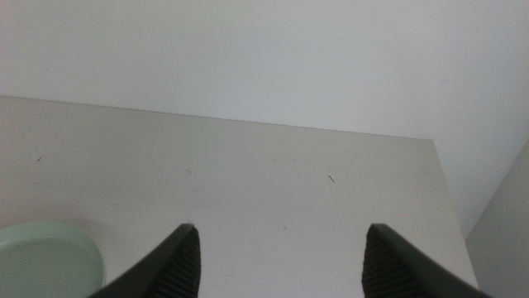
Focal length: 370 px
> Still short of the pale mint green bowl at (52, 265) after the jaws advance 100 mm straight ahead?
Yep.
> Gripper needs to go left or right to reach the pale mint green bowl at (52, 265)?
Left.
